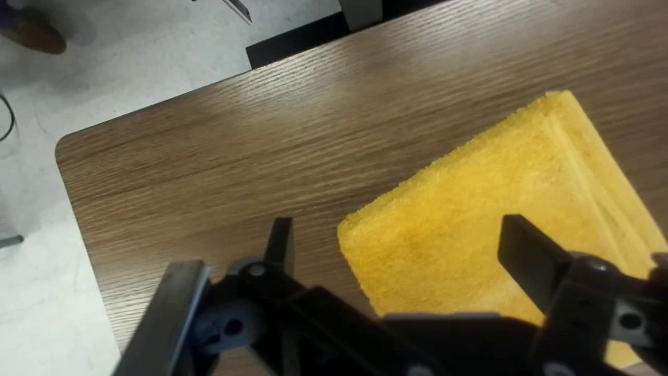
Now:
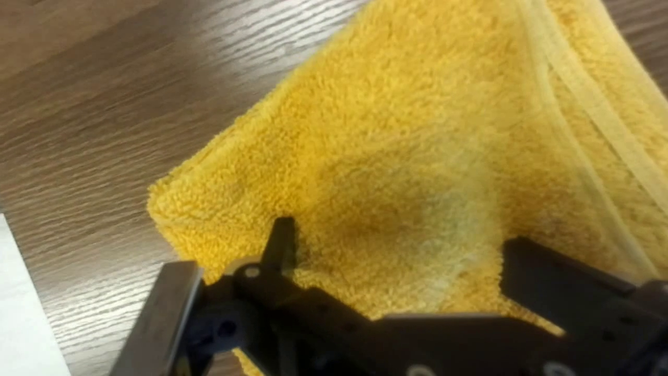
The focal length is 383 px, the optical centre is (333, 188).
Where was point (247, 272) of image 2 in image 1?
on the gripper
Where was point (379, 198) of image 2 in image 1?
hidden
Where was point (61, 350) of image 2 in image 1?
out of view
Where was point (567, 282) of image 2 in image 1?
on the gripper
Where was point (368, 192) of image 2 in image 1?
hidden
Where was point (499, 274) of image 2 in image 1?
out of view
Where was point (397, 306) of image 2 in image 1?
out of view
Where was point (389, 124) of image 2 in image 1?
hidden
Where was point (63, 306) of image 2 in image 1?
out of view
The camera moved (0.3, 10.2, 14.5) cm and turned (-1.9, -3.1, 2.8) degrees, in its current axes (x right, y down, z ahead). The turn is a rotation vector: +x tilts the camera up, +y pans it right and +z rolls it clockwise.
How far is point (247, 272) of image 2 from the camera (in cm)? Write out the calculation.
Same point in image 1: it moves with the camera, so can't triangulate
Estimated depth ≈ 11.7 cm
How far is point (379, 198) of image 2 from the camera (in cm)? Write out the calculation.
Same point in image 1: hidden, so can't triangulate
Estimated depth ≈ 14.6 cm
